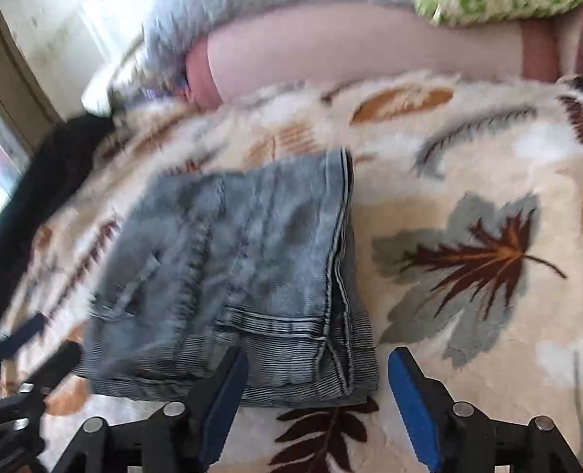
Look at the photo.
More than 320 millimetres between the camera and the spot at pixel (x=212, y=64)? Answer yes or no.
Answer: Yes
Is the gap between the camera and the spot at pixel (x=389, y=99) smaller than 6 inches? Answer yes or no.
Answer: No
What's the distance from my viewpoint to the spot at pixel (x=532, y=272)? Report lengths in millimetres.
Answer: 149 millimetres
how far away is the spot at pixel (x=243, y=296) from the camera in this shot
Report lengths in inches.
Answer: 6.8 inches
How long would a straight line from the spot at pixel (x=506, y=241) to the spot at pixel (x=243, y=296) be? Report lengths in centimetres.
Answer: 18.7 centimetres
